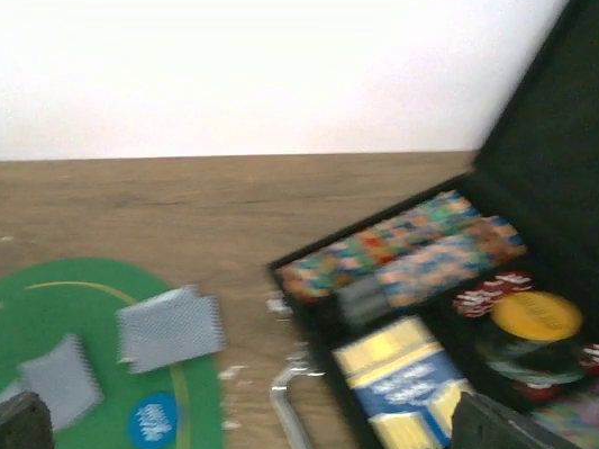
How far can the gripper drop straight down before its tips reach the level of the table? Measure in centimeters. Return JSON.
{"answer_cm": 24.7}

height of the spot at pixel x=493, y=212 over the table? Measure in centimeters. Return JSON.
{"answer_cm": 3.8}

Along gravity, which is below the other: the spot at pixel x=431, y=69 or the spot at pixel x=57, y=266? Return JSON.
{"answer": "spot at pixel x=57, y=266"}

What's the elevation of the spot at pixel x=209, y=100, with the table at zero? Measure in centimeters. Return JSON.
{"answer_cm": 8.2}

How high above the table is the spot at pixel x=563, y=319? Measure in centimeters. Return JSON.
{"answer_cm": 2.1}

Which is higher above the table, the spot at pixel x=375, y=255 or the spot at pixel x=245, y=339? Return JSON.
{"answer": "spot at pixel x=375, y=255"}

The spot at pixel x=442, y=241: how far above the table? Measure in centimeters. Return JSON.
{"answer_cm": 4.3}

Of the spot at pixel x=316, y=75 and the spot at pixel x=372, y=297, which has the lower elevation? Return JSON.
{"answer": "spot at pixel x=372, y=297"}

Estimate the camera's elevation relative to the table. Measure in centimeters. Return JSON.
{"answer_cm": 33.9}

